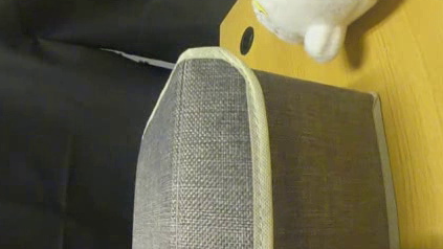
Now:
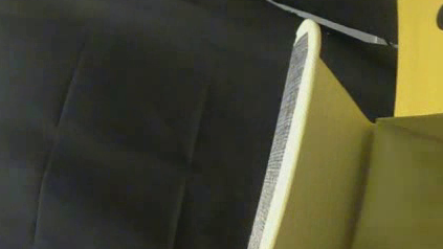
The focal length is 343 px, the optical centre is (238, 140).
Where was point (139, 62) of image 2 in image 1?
[9, 120]
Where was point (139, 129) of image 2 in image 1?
[14, 182]
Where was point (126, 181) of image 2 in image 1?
[9, 231]
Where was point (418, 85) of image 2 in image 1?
hidden
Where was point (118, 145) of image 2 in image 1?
out of view
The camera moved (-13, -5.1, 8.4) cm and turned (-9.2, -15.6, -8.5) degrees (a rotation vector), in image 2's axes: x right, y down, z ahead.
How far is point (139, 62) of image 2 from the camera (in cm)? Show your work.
In image 1: (9, 120)
Lens distortion: too large to triangulate
Depth by eye ~ 88.8 cm
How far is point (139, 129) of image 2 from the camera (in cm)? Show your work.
In image 1: (14, 182)
Lens distortion: too large to triangulate
Depth by eye ~ 87.2 cm
